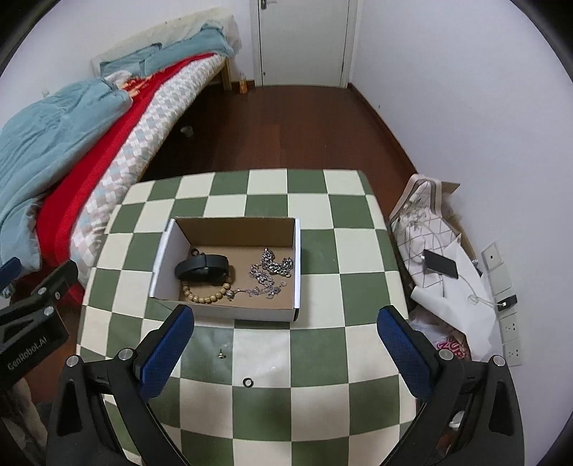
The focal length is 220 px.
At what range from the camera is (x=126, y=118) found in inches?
21.79

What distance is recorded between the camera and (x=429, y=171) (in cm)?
88.2

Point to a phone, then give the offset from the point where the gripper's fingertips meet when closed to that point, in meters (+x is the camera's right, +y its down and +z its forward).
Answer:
[441,264], offset (0.496, 0.031, 0.446)

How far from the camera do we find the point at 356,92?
1628mm

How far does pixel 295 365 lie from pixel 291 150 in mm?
1137

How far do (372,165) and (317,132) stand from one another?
0.42 meters

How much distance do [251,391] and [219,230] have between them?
0.732ft

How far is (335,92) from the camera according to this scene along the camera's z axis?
1699mm

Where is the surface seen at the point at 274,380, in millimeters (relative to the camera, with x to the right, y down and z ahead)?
(-13, 173, 241)

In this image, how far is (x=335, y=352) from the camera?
0.851ft

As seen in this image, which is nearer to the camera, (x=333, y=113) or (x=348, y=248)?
(x=348, y=248)

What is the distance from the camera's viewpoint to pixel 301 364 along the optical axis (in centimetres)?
25.2

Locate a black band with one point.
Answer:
(202, 267)

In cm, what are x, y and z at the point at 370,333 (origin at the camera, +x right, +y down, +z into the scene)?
(11.8, 12.4, 27.1)

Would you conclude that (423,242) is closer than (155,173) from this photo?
Yes

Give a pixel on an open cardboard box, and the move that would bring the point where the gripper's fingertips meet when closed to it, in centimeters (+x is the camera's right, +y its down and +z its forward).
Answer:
(295,272), offset (1.1, -0.4, 11.4)

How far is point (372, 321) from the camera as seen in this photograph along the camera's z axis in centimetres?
28.0

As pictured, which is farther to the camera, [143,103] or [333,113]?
[333,113]

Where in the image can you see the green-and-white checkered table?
(322, 344)

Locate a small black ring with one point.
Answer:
(194, 252)

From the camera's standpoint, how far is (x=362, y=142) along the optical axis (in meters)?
1.24

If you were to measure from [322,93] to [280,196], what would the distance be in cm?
185.6

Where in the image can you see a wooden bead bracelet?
[207,298]
